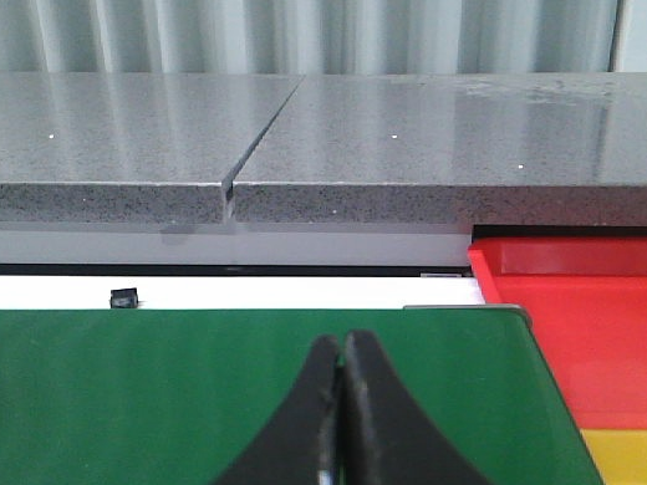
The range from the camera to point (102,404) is 0.312 metres.
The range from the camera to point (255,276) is 0.587 metres.
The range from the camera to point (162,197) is 0.541 metres.
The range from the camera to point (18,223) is 0.577 metres.
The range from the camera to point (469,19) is 1.054 metres.
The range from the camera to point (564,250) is 0.552 metres.
